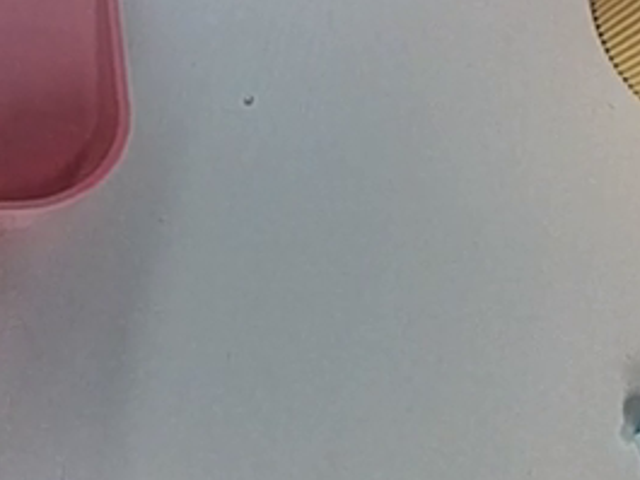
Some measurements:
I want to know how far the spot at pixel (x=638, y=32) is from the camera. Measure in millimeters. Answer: It's roughly 393 millimeters from the lens.
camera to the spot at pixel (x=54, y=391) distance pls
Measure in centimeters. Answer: Roughly 26.7 centimeters from the viewpoint.
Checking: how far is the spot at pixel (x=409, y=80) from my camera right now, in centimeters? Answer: About 35.7 centimeters.
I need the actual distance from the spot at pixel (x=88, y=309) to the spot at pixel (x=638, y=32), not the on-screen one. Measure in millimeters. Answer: ~300 millimeters
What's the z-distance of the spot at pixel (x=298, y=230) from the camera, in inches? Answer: Close to 12.5 inches.
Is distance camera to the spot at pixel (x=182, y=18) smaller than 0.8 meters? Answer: Yep
